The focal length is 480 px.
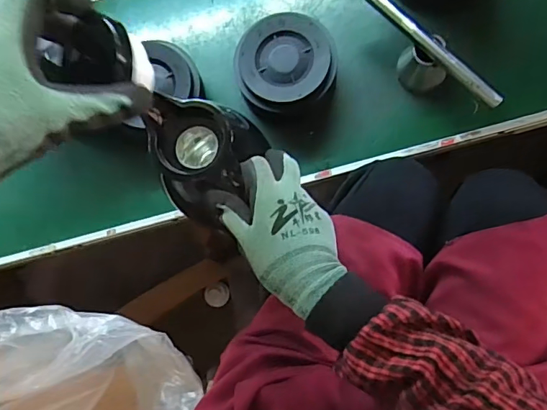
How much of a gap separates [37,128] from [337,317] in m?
0.248

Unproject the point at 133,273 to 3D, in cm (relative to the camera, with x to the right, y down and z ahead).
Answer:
(-45.6, 22.5, 155.5)

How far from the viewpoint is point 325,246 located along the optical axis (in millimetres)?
410

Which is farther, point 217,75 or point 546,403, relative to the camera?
point 217,75

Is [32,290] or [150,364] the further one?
[32,290]

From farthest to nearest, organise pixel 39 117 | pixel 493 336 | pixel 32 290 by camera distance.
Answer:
pixel 32 290 → pixel 493 336 → pixel 39 117

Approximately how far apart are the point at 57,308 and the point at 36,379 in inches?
3.78

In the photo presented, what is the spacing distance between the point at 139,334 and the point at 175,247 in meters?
0.912

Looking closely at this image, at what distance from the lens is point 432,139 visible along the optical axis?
2.003ft

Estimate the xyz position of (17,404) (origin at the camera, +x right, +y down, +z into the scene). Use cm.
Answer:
(-33.1, 25.8, 60.9)

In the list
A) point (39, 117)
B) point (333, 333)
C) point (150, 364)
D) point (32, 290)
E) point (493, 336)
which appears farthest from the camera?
point (32, 290)

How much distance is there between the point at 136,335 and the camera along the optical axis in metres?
0.611

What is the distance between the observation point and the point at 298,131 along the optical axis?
63.6 centimetres

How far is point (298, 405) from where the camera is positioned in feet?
1.589

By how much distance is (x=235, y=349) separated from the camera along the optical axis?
57.9 centimetres

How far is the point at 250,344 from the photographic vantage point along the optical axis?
0.566 metres

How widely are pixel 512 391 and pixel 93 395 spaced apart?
0.526 meters

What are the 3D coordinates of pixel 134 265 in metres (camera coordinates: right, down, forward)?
(-0.449, 0.196, 1.548)

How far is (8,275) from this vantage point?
1.503m

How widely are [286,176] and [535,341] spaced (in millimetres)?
351

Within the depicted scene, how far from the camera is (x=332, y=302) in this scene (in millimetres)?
375

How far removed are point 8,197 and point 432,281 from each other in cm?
57.3

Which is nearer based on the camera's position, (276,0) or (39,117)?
(39,117)
